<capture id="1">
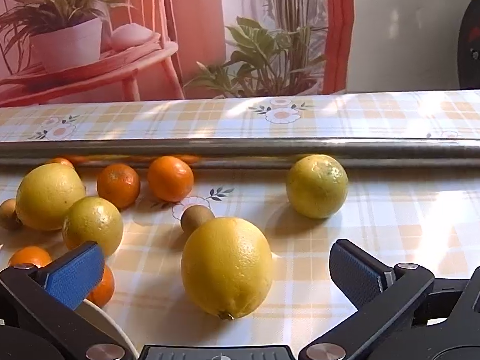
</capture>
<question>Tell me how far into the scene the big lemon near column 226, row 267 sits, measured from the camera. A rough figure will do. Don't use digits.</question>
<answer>Nineteen centimetres.</answer>
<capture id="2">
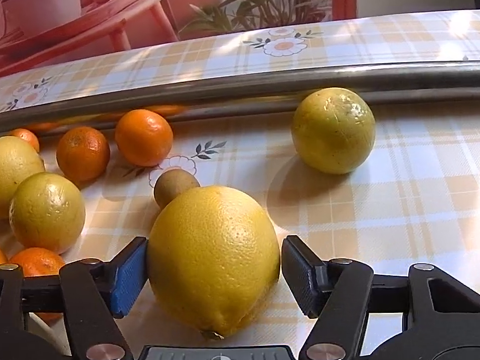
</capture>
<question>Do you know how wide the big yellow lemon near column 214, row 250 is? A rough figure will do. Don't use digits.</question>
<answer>Five centimetres.</answer>
